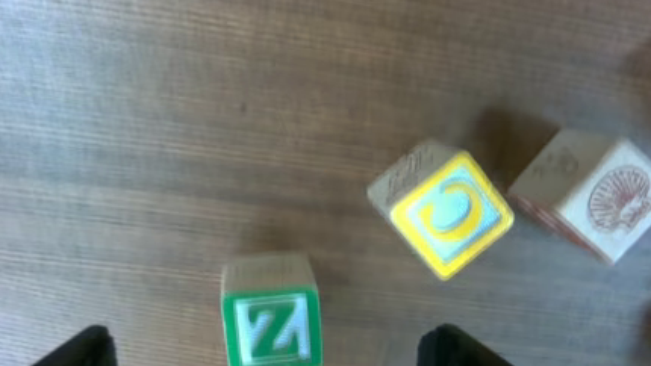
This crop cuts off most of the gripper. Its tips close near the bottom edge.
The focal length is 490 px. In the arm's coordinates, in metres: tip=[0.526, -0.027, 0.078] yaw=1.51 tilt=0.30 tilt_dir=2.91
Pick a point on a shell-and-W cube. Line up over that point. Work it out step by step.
Shell-and-W cube: at (594, 189)
Where the gripper would land: (262, 232)
Gap right in the image: about 0.102 m
Gap up in the image: about 0.021 m
Image right, in the arm's axes = (cos(yaw), sin(yaw)) = (cos(1.51), sin(1.51)) = (0.061, 0.998)
Image up, in the arm's axes = (-sin(yaw), cos(yaw)) = (-0.998, 0.061)
Move = gap right * image right + gap up * image up = 0.102 * (0.061, 0.998) + 0.021 * (-0.998, 0.061) = (-0.015, 0.103) m
New position = tip + move = (0.526, -0.027) + (-0.015, 0.103) = (0.511, 0.076) m
Length of the move = sqrt((-0.015)^2 + 0.103^2) = 0.104 m
Lined up before the move (within 0.02 m)? 0.104 >= 0.02, so no
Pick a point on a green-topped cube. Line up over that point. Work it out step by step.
Green-topped cube: at (270, 295)
Where the gripper would land: (262, 232)
Gap right in the image: about 0.002 m
Gap up in the image: about -0.012 m
Image right, in the arm's axes = (cos(yaw), sin(yaw)) = (cos(1.51), sin(1.51)) = (0.061, 0.998)
Image up, in the arm's axes = (-sin(yaw), cos(yaw)) = (-0.998, 0.061)
Move = gap right * image right + gap up * image up = 0.002 * (0.061, 0.998) + (-0.012) * (-0.998, 0.061) = (0.012, 0.001) m
New position = tip + move = (0.526, -0.027) + (0.012, 0.001) = (0.538, -0.026) m
Length of the move = sqrt(0.012^2 + 0.001^2) = 0.012 m
Lined up before the move (within 0.02 m)? 0.012 < 0.02, so yes
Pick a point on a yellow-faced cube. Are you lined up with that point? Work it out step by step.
Yellow-faced cube: at (442, 204)
Where the gripper would land: (262, 232)
Gap right in the image: about 0.053 m
Gap up in the image: about 0.017 m
Image right, in the arm's axes = (cos(yaw), sin(yaw)) = (cos(1.51), sin(1.51)) = (0.061, 0.998)
Image up, in the arm's axes = (-sin(yaw), cos(yaw)) = (-0.998, 0.061)
Move = gap right * image right + gap up * image up = 0.053 * (0.061, 0.998) + 0.017 * (-0.998, 0.061) = (-0.014, 0.054) m
New position = tip + move = (0.526, -0.027) + (-0.014, 0.054) = (0.512, 0.027) m
Length of the move = sqrt((-0.014)^2 + 0.054^2) = 0.056 m
Lined up (within 0.02 m)? 0.056 >= 0.02, so no
